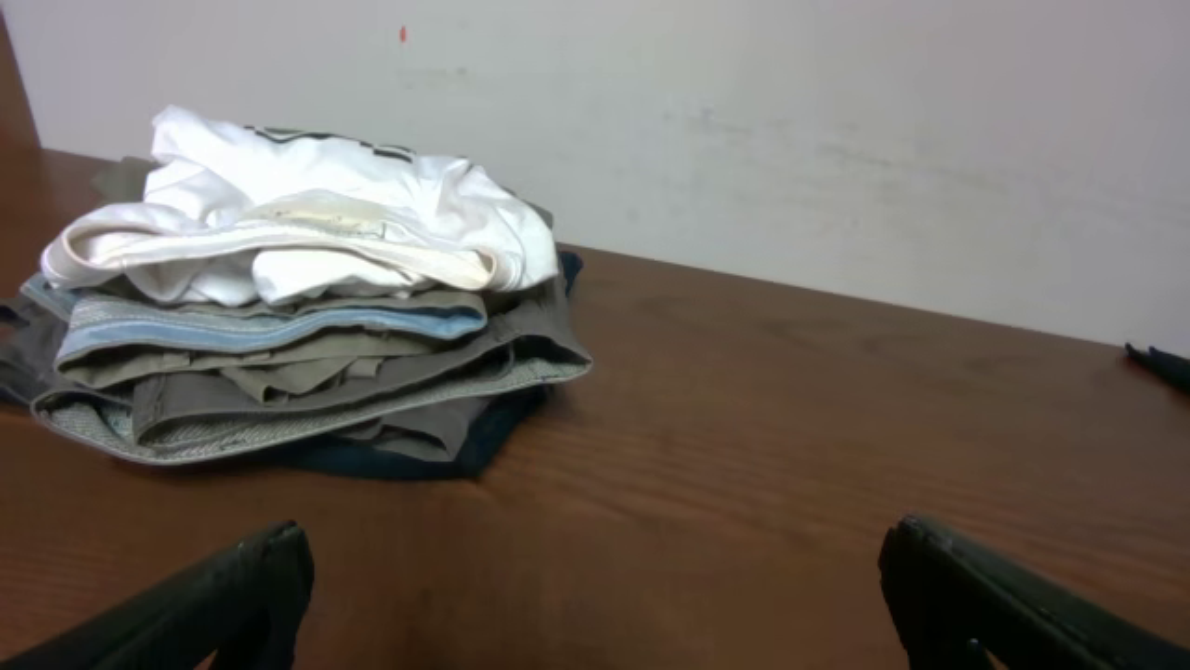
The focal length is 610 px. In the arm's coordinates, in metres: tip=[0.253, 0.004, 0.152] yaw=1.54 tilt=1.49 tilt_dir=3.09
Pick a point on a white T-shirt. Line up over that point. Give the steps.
White T-shirt: pixel (317, 216)
Going straight down, the gripper lands: below the image
Gap right in the image: about -0.137 m
Gap up in the image: about 0.236 m
Image right, in the arm's axes = (cos(yaw), sin(yaw)) = (cos(1.54), sin(1.54)) = (0.031, 1.000)
Image up, in the arm's axes = (-sin(yaw), cos(yaw)) = (-1.000, 0.031)
Move = gap right * image right + gap up * image up = -0.137 * (0.031, 1.000) + 0.236 * (-1.000, 0.031) = (-0.240, -0.130) m
New position = tip + move = (0.253, 0.004) + (-0.240, -0.130) = (0.013, -0.126) m
Length of the move = sqrt((-0.240)^2 + (-0.130)^2) = 0.273 m
Lined up before moving (within 0.02 m)? 0.273 >= 0.02, so no
